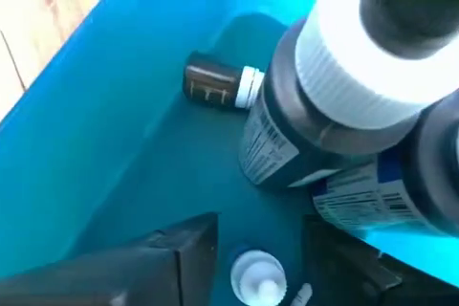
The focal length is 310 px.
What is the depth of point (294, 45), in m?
0.062
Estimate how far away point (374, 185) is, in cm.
8.2
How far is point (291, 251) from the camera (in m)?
0.133
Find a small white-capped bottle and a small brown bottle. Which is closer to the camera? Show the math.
Small white-capped bottle: pixel (257, 279), depth ≈ 9.6 cm
Small brown bottle: pixel (219, 84), depth ≈ 12.7 cm
Compare the depths: 9.6 < 12.7
Closer: small white-capped bottle
